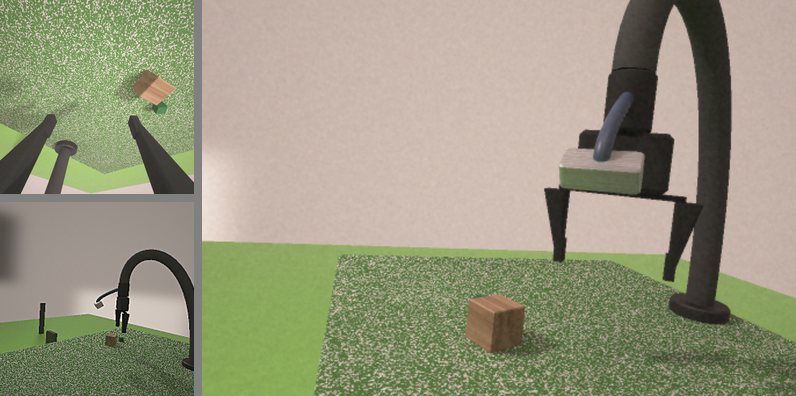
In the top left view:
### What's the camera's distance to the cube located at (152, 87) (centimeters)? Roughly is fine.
17 cm, roughly.

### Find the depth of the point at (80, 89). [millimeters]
About 230 mm.

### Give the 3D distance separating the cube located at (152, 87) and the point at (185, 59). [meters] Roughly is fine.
Just about 0.10 m.

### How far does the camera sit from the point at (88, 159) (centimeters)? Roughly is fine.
44 cm or so.

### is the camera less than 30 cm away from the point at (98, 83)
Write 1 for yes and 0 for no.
1

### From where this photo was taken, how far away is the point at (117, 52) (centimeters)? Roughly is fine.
Around 18 cm.

